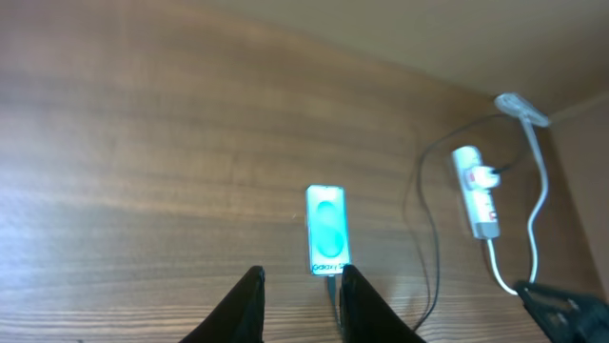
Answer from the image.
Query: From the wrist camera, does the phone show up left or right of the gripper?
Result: Right
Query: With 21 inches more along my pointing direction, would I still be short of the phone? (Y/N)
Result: N
